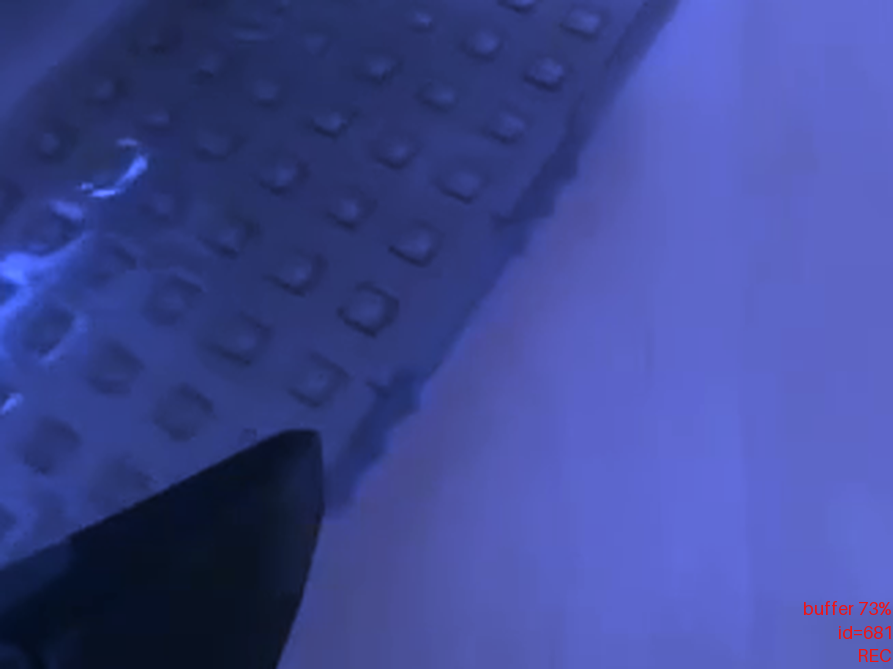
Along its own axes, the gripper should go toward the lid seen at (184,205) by 9 cm left and 2 cm up.
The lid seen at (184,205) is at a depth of 19 cm.
